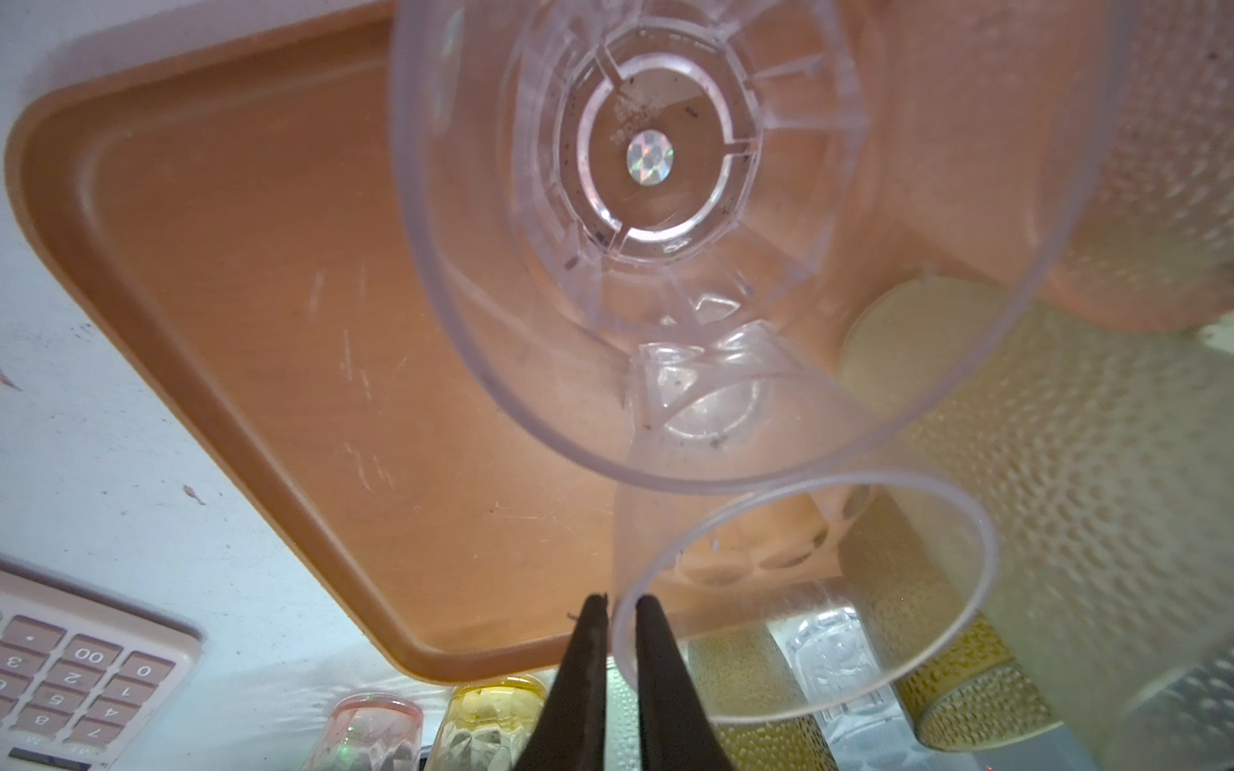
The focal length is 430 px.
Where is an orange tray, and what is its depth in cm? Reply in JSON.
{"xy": [199, 175], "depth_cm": 12.1}
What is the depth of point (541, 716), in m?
0.064
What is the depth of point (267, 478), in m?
0.169
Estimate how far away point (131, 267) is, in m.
0.131
